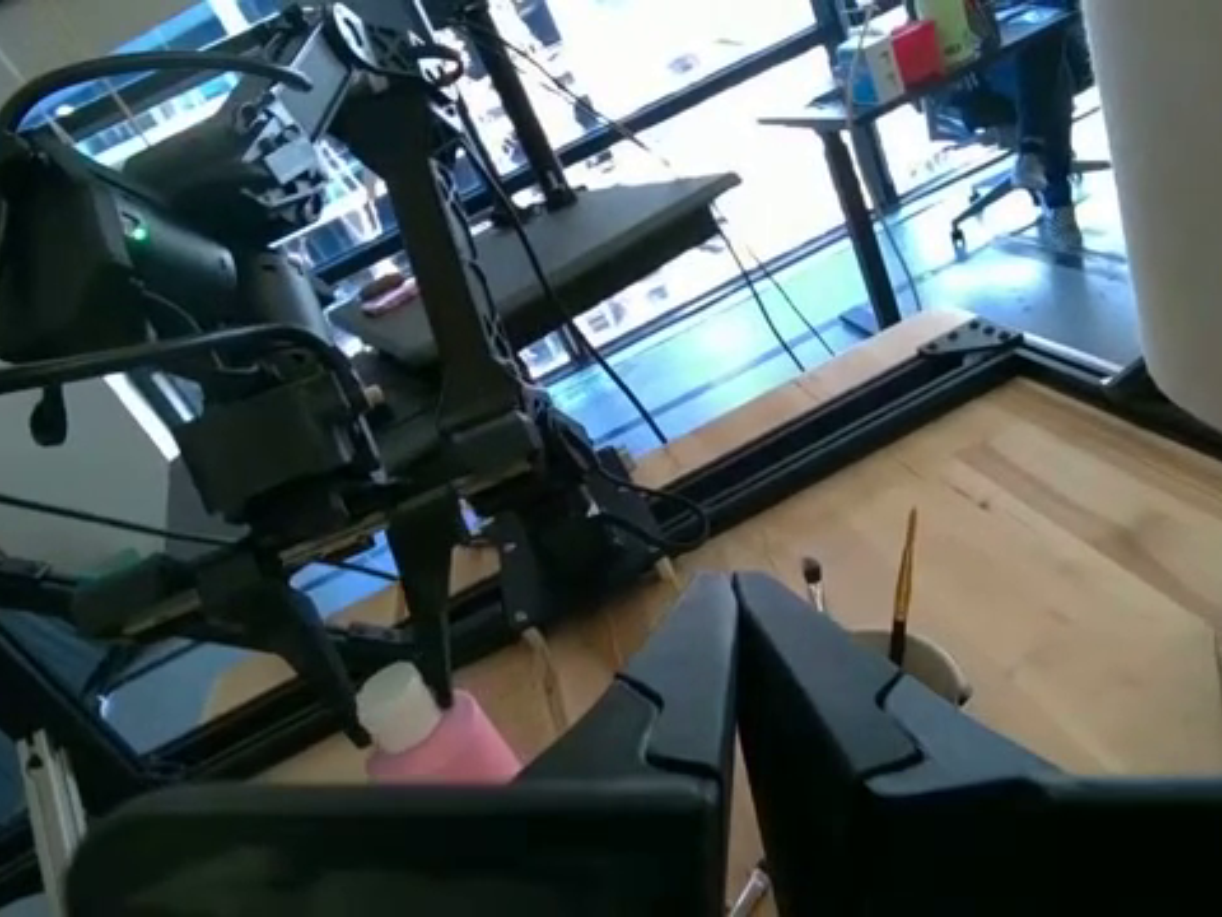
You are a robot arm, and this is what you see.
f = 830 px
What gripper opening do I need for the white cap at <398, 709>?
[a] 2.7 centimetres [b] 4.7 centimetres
a
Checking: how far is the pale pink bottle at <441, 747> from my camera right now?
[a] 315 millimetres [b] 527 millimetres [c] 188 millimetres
a
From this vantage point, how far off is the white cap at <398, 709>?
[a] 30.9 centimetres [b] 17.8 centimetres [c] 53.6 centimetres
a
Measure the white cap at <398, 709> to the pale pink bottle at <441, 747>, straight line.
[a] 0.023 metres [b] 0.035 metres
a
